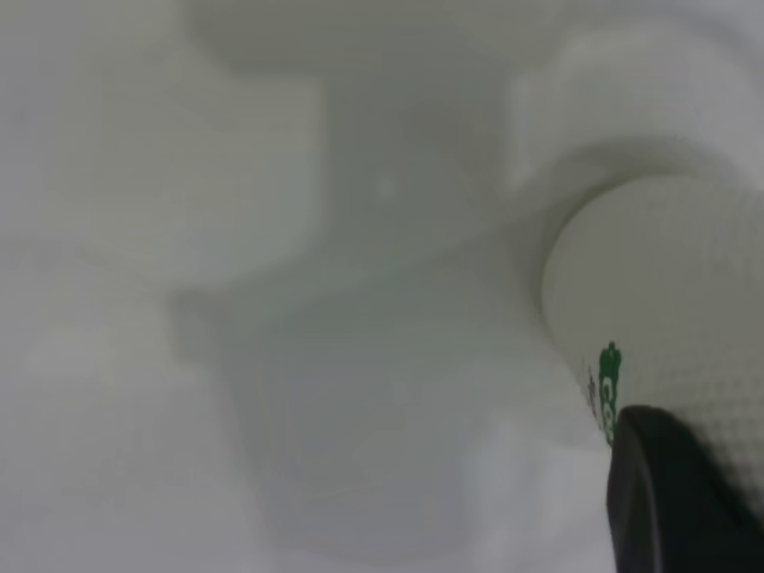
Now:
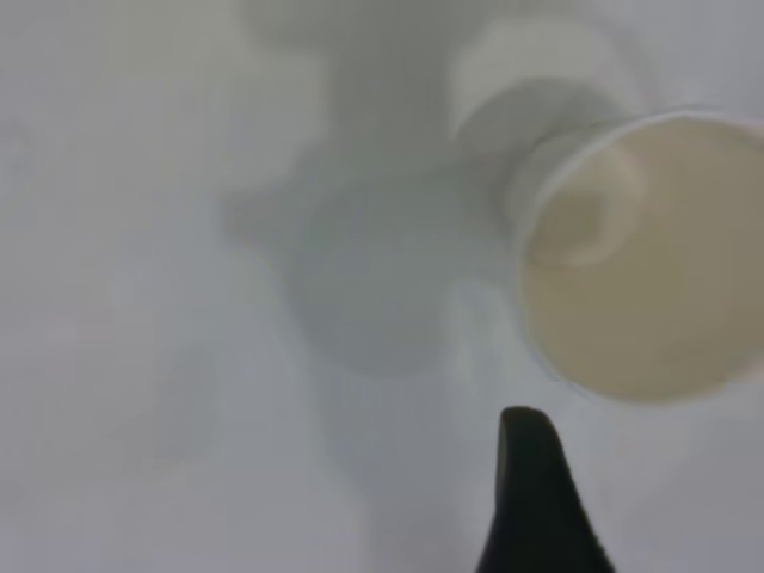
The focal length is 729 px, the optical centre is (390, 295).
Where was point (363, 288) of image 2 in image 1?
[307, 388]
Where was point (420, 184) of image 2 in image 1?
[403, 235]
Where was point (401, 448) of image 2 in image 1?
out of view
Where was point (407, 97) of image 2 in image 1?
[388, 98]
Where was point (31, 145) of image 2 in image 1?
out of view
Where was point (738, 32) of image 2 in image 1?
out of view
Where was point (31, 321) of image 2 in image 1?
out of view
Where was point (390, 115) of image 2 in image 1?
[360, 125]
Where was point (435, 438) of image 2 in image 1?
out of view
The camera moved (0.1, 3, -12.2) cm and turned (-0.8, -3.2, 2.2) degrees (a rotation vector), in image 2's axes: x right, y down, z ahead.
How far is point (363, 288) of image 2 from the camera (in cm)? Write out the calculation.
Match in image 1: (307, 388)
Lens distortion: small
Without the rotation = (307, 388) rotated by (0.8, 3.2, -2.2) degrees = (352, 380)
Shift in y = 380 - 288 = 92 px
Pixels from centre = 380 - 295 = 85 px
Depth = (focal length × move down - pixels from centre × move ahead) / shift = (729 × 3 - 85 × (-12.2)) / 92 = (2187 - (-1037)) / 92 = 3224 / 92 = 35.0 cm
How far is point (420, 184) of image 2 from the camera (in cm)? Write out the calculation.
Match in image 1: (403, 235)
Lens distortion: small
Without the rotation = (403, 235) rotated by (0.8, 3.2, -2.2) degrees = (441, 223)
Shift in y = 223 - 184 = 39 px
Pixels from centre = 223 - 295 = -72 px
Depth = (focal length × move down - pixels from centre × move ahead) / shift = (729 × 3 - (-72) × (-12.2)) / 39 = (2187 - 878.4) / 39 = 1308.6 / 39 = 33.6 cm
